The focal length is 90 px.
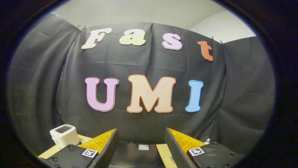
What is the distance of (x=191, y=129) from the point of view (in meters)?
0.691

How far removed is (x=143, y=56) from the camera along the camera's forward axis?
703 millimetres

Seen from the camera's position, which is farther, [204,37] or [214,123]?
[204,37]

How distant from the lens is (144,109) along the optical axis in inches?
25.76

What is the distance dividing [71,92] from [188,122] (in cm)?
108.7

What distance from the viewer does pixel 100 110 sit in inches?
23.93

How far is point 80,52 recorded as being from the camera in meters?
0.650

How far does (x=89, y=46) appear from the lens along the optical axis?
0.676m

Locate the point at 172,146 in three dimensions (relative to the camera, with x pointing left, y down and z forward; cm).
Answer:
(-3.3, 9.0, 8.8)

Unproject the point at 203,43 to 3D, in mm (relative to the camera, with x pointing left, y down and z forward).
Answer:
(-644, -569, 841)

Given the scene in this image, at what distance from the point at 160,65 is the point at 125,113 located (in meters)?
0.500

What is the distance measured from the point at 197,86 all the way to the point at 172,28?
0.740 meters

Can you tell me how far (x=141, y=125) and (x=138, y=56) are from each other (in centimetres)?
62.0

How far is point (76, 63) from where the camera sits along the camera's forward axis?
2.073 ft

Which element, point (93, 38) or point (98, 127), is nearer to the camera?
point (98, 127)

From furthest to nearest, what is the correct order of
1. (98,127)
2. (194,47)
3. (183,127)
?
1. (194,47)
2. (183,127)
3. (98,127)

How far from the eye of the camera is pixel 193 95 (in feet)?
2.388
